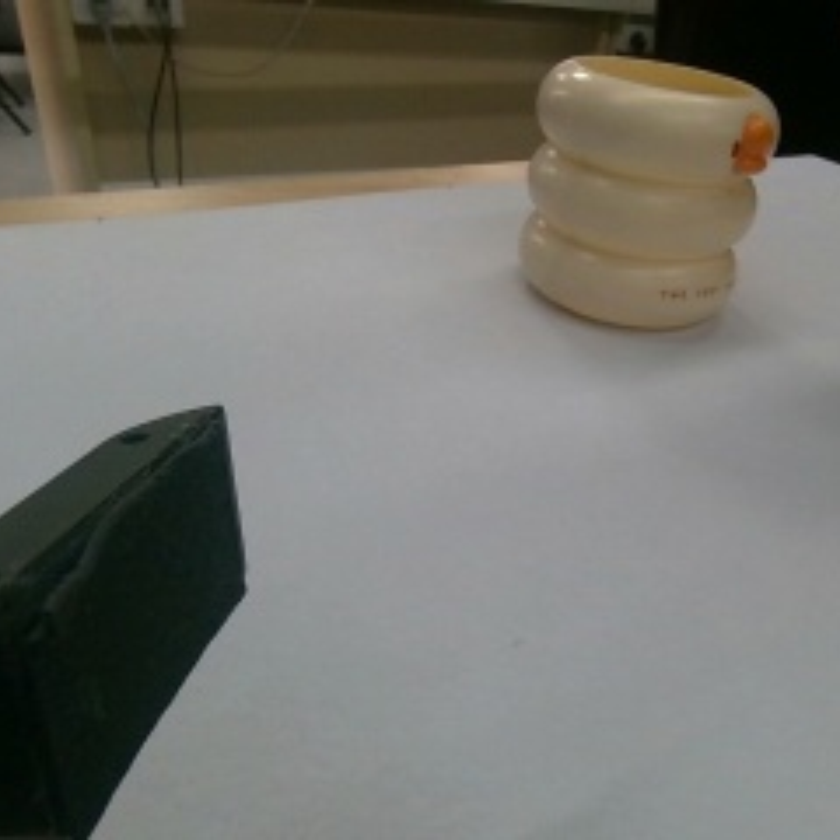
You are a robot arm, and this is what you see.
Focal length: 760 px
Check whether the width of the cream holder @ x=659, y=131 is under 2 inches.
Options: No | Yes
No

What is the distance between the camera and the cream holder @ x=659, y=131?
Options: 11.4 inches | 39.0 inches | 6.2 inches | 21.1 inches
11.4 inches

